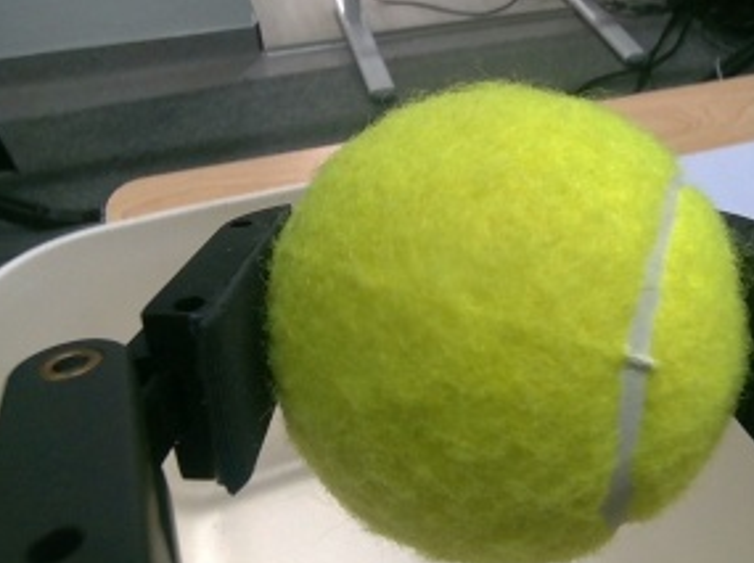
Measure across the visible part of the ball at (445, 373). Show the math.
Physical size ≈ 4.8 cm
Edge pixels: (320, 476), (667, 194)
Apparent size = √((667 - 320)² + (476 - 194)²) = 447 px
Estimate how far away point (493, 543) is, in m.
0.060
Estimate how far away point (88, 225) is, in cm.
119.6
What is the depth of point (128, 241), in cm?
15.8
